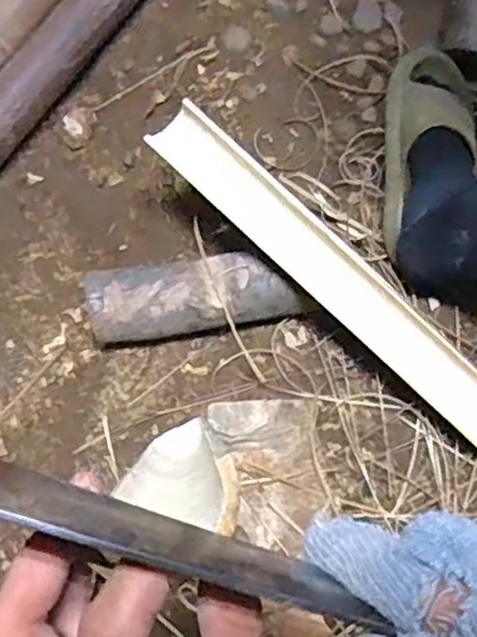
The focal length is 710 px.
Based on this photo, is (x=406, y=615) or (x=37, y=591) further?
(x=37, y=591)

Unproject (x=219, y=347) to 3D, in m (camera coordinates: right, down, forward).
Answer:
(-0.019, 0.031, 0.750)

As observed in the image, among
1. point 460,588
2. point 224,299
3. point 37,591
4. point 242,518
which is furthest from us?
point 224,299

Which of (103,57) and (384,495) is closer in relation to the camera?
(384,495)

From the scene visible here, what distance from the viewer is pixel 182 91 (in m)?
0.86

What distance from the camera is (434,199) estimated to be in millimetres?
687

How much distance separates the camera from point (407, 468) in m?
0.69

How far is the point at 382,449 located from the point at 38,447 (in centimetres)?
34.5

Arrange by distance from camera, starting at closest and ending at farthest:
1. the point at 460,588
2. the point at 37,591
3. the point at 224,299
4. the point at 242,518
the point at 460,588
the point at 37,591
the point at 242,518
the point at 224,299

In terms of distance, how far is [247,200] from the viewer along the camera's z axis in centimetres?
68.4

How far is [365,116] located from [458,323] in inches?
10.76

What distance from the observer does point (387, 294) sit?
26.53 inches

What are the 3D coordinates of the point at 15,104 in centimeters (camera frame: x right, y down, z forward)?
(-24.4, -23.7, 82.5)

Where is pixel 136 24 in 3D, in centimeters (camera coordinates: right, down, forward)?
(-12.4, -36.4, 90.5)

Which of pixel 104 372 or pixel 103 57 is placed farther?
pixel 103 57

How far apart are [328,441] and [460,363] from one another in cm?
15.1

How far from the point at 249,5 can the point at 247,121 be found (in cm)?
16.0

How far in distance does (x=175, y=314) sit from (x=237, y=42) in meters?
0.36

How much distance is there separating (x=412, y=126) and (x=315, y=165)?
0.12 m

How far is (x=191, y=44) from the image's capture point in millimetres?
882

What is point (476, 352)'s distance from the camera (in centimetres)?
72.4

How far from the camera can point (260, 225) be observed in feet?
2.23

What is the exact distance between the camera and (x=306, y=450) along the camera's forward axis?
663mm
